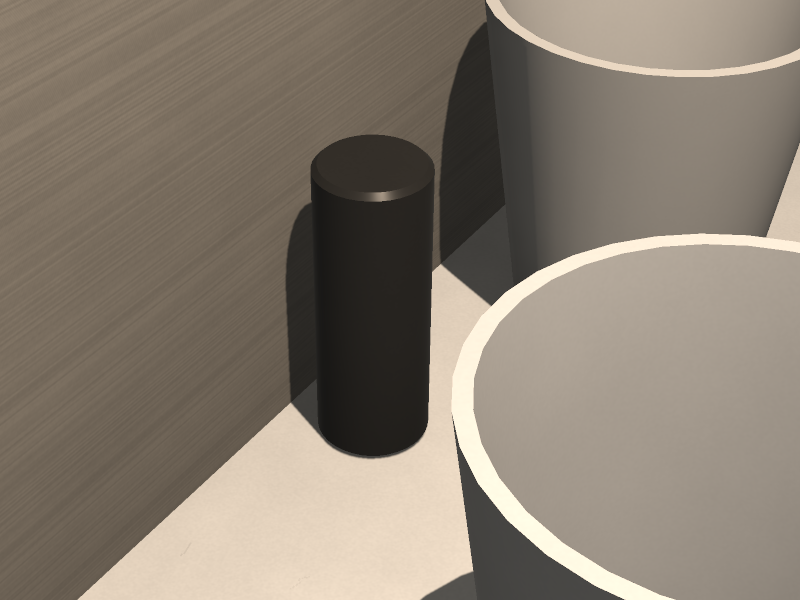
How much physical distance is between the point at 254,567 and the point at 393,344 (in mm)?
55

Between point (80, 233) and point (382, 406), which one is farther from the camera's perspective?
point (382, 406)

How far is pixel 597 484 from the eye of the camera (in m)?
0.258

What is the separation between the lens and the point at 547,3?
366mm

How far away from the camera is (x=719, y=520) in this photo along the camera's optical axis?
266 millimetres

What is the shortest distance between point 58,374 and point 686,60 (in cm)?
18.3

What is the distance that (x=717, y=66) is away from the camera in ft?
1.228

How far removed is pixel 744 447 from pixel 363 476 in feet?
0.342

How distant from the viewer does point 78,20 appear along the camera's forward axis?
0.821 ft

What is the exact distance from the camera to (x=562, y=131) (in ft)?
1.064

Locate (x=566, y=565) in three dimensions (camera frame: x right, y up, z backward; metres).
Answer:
(0.020, -0.032, -0.184)

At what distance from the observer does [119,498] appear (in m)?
0.308

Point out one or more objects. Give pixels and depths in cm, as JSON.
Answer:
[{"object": "cylinder", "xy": [372, 291], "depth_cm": 31.4}]

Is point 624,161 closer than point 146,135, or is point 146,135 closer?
point 146,135

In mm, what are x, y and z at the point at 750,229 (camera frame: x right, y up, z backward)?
(79, 16, -344)

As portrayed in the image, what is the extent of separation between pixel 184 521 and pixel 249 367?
0.036 m

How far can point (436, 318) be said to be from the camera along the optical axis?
0.384 m

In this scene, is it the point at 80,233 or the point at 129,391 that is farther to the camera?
the point at 129,391
